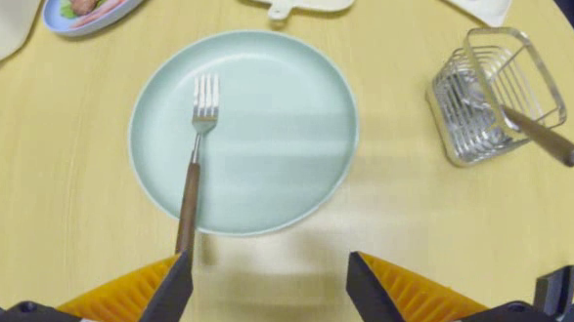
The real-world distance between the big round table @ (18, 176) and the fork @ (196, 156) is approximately 9.7 in.
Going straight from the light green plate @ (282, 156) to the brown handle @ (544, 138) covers 8.1 in.
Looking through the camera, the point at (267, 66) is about 11.7 in away.
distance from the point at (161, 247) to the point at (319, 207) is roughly 5.6 in
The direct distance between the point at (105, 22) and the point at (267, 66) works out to 8.9 in.
